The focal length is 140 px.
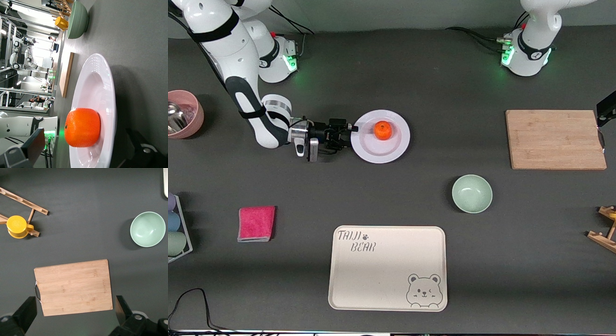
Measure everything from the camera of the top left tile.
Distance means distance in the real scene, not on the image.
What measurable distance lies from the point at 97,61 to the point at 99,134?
0.121m

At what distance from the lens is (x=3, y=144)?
0.871 m

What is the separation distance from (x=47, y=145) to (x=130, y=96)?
72.0cm

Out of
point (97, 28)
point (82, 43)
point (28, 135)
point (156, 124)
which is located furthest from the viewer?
point (28, 135)

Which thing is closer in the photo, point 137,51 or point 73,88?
point 137,51

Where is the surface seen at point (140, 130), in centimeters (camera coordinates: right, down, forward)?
(6.2, 5.2, 14.6)

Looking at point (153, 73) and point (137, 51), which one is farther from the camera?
point (137, 51)

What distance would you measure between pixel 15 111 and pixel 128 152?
1461mm

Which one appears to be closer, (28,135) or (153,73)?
(153,73)

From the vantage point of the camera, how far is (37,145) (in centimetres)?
13.5

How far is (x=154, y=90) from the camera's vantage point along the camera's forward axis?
0.443ft

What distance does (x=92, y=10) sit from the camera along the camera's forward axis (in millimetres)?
447

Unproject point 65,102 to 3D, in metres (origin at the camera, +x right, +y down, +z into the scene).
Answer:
(-0.095, 0.094, 0.700)

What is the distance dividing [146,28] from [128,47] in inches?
1.53

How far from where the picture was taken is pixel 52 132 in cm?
77.8

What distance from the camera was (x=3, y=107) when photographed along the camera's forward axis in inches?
55.94

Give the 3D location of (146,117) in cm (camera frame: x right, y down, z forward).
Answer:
(6.6, 3.6, 13.9)

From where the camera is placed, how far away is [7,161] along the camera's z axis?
10.0cm

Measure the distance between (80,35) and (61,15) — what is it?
68.3cm

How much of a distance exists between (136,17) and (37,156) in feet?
0.693

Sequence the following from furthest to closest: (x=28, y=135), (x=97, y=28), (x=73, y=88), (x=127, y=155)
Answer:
(x=28, y=135)
(x=73, y=88)
(x=97, y=28)
(x=127, y=155)

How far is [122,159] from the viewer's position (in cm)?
16.7

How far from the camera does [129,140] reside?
0.126m
